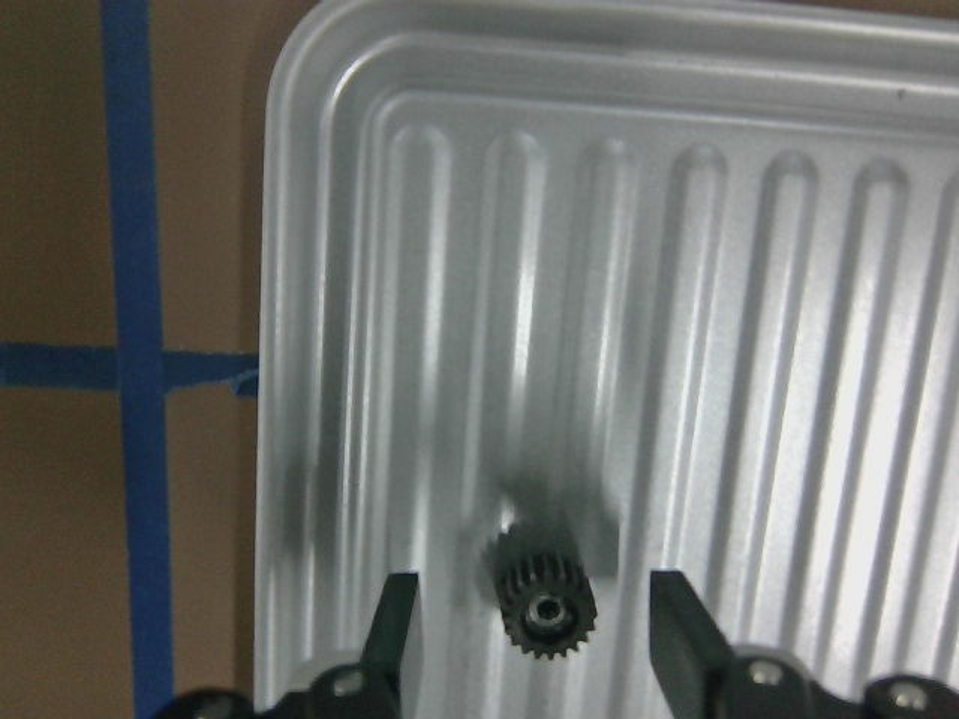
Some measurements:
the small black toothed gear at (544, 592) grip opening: 0.02 m
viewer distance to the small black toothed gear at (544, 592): 0.15 m
